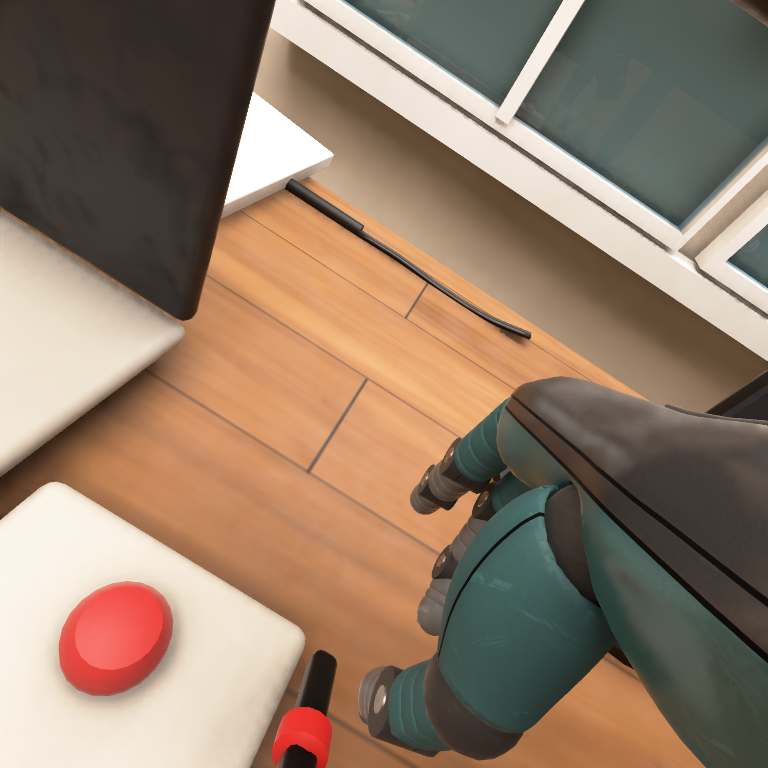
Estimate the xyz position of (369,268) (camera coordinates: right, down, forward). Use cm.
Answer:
(-1.7, -13.4, 54.8)

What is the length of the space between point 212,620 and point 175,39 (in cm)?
26.3

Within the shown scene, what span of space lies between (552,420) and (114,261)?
296mm

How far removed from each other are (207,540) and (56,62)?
25.9cm

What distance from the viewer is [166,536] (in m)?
0.260

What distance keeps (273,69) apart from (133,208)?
104.6cm

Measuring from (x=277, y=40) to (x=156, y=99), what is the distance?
1.053 meters

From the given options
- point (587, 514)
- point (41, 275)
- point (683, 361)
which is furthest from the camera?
point (683, 361)

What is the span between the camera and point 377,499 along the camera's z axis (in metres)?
0.340

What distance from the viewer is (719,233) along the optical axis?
39.15 inches

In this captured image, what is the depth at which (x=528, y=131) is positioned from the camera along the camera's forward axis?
0.929 metres

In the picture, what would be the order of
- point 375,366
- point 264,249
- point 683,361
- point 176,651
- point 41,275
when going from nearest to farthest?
point 176,651 < point 41,275 < point 375,366 < point 264,249 < point 683,361

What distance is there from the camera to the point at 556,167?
0.948 m

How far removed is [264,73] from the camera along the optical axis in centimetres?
110.7

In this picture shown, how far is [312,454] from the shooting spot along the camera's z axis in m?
0.340

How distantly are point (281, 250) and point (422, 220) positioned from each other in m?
0.769

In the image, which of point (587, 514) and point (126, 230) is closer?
point (587, 514)

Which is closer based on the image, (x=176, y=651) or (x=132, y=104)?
(x=176, y=651)

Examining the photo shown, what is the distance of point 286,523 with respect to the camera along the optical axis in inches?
11.67

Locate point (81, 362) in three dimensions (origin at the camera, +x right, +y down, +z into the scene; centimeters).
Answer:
(-17.0, -1.2, 26.5)

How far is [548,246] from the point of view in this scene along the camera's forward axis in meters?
1.119

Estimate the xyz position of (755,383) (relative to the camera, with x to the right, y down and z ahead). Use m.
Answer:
(0.277, 0.000, 0.351)

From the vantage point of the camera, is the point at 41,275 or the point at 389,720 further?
the point at 41,275
